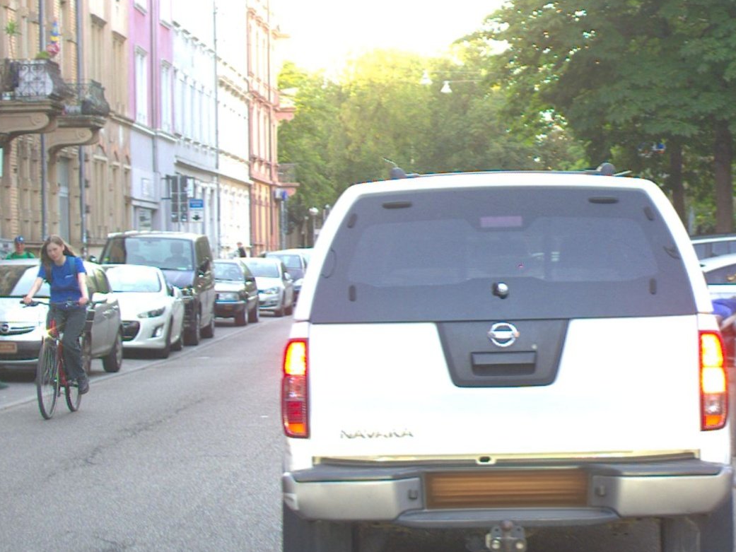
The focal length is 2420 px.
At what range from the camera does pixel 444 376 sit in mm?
9061

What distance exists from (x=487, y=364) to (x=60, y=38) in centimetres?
4586

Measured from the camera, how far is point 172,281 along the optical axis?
121 ft

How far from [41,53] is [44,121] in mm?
3617

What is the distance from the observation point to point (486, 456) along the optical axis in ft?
29.7

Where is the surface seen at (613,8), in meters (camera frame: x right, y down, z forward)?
(3.47, -3.75, 34.16)

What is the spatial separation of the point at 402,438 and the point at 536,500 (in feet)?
1.83

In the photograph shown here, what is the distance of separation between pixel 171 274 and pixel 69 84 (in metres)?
11.6

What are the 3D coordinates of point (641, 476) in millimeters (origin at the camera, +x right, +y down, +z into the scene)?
(1026, 746, 9054)

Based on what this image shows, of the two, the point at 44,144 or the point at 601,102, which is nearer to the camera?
the point at 601,102

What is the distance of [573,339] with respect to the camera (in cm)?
903

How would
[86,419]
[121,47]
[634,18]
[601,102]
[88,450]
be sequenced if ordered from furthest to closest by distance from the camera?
[121,47], [601,102], [634,18], [86,419], [88,450]

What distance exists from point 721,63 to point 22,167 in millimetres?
16164

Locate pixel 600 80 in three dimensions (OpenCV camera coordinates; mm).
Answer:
(3511, -2939, 36488)

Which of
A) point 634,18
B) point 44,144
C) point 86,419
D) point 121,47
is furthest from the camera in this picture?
point 121,47

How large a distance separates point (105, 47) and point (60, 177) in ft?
21.8

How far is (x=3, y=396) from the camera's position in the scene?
2613 centimetres

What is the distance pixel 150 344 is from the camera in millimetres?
36356

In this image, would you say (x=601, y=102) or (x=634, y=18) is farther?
(x=601, y=102)

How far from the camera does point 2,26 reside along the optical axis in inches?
1647

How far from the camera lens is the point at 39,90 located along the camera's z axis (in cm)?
4934

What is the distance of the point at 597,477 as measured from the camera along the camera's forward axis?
9138 mm

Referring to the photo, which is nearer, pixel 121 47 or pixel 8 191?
pixel 8 191
